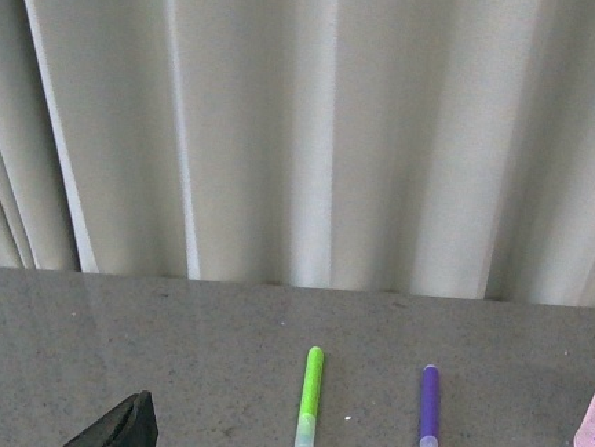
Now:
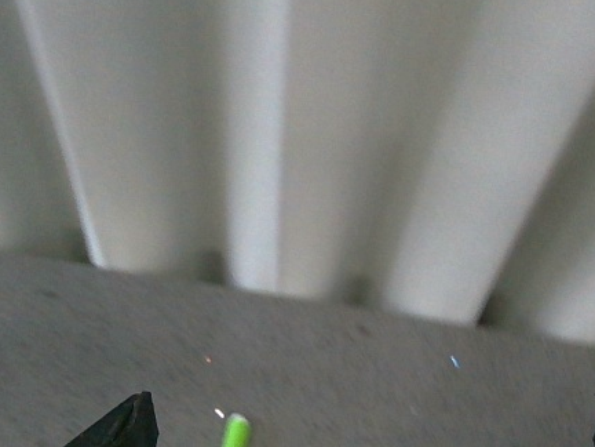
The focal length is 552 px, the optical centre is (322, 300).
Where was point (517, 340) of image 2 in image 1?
[519, 306]
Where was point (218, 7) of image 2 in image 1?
[290, 70]
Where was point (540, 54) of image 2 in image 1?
[490, 71]
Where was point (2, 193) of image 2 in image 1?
[133, 219]
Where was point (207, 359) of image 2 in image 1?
[284, 324]
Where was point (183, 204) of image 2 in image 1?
[263, 213]
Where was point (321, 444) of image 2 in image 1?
[379, 366]
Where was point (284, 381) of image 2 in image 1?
[344, 334]
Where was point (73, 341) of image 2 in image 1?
[184, 318]
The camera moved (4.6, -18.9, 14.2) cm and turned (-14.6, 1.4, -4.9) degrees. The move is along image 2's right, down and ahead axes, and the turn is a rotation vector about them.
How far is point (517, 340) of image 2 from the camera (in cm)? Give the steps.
Same point in image 1: (519, 306)
Lens distortion: small
Corrected for the turn = (519, 306) rotated by (14.6, -1.4, 4.9) degrees = (514, 180)
Shift in y = 180 - 340 = -160 px
Pixels from centre = 180 - 300 = -120 px
Depth = (focal length * move down - pixels from centre * move ahead) / shift = (552 * (-18.9) - (-120) * 14.2) / (-160) = (-10432.8 - (-1704)) / (-160) = -8728.8 / (-160) = 54.6 cm
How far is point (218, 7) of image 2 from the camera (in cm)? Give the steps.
Same point in image 1: (290, 70)
Lens distortion: small
Corrected for the turn = (290, 70) rotated by (14.6, -1.4, 4.9) degrees = (300, -123)
Shift in y = -123 - 7 = -130 px
Pixels from centre = -123 - 300 = -423 px
Depth = (focal length * move down - pixels from centre * move ahead) / shift = (552 * (-18.9) - (-423) * 14.2) / (-130) = (-10432.8 - (-6006.6)) / (-130) = -4426.2 / (-130) = 34.0 cm
